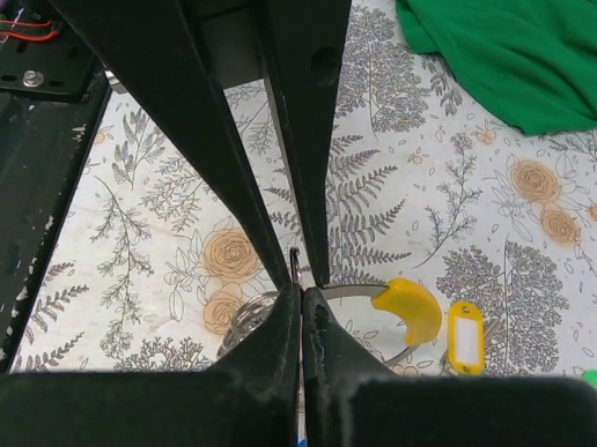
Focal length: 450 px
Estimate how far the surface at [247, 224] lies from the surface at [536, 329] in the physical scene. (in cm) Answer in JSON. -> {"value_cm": 23.8}
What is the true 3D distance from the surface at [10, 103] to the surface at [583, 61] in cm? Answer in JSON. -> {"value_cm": 44.6}
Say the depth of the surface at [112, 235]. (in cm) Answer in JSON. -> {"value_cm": 29.7}
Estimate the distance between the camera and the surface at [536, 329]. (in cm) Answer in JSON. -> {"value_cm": 28.6}
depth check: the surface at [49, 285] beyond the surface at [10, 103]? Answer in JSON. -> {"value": false}
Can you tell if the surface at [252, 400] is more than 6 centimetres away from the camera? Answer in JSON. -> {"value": false}
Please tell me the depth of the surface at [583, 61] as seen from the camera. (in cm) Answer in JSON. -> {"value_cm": 36.3}
